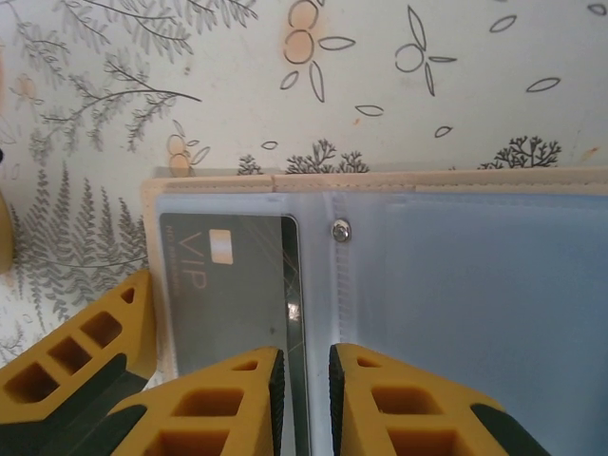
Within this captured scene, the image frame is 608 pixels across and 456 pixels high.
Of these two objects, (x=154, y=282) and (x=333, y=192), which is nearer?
(x=333, y=192)

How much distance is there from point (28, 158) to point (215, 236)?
5.49 inches

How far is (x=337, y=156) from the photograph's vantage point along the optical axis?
0.342 ft

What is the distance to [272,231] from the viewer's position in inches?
4.39

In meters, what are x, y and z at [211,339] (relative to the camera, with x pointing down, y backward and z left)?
(0.039, -0.130, 0.033)

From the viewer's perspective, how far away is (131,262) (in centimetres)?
16.3

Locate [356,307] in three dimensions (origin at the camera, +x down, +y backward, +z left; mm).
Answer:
(22, -105, -15)

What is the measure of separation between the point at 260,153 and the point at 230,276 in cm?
4.1

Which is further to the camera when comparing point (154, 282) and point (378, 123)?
point (154, 282)

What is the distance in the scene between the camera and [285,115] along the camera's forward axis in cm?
11.0

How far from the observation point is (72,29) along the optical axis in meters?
0.153

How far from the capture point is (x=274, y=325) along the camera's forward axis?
11.8 cm

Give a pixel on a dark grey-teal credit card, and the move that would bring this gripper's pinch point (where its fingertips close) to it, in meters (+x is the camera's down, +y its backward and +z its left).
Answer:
(228,285), offset (-0.015, -0.029, 0.026)

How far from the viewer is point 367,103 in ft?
0.318

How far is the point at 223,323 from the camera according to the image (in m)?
0.126

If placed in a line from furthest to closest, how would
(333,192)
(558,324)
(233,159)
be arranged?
(233,159)
(333,192)
(558,324)

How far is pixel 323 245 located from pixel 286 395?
0.053 m

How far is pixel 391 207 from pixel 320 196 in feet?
0.067
